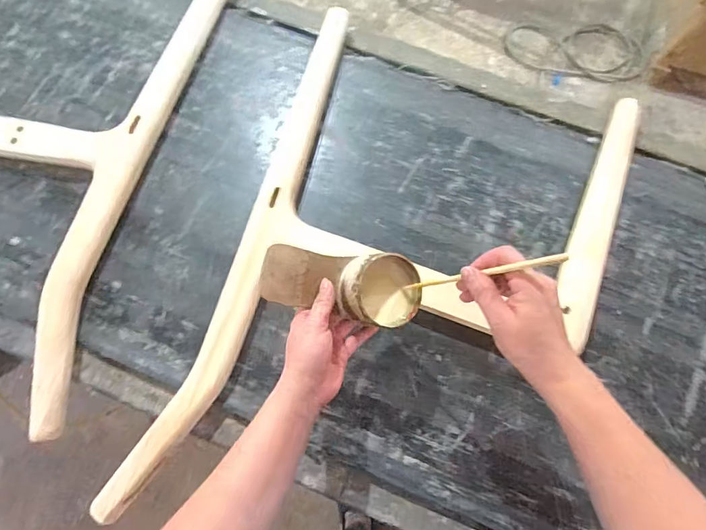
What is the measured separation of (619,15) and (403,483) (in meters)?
1.884

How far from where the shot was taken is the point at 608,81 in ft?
4.950

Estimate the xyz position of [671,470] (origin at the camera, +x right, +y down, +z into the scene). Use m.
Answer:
(0.232, 0.149, 0.310)

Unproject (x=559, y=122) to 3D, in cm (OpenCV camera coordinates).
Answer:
(33.5, -23.0, 68.7)

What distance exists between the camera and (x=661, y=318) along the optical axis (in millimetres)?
588

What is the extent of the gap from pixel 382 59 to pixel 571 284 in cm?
47.5

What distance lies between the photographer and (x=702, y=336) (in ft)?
1.902

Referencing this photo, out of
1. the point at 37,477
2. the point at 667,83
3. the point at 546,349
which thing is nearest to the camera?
the point at 546,349

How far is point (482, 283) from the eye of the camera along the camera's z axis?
1.230 feet

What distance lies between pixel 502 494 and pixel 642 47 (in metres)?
1.648

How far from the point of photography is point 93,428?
1.209m

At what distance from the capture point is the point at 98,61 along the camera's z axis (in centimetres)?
73.4

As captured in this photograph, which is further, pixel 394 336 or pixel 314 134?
pixel 314 134

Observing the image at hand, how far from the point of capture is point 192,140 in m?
0.692

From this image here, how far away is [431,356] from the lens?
585 mm

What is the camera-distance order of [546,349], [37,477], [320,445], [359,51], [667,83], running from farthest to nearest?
[667,83] > [37,477] > [359,51] > [320,445] > [546,349]

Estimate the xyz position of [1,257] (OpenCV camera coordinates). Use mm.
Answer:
(-489, -11, 646)

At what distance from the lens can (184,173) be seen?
680 mm

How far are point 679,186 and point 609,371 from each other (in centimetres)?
30.9

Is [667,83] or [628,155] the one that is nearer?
[628,155]

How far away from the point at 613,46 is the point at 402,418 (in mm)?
1621

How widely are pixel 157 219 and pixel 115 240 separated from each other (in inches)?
2.43

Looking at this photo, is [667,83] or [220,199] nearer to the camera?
[220,199]
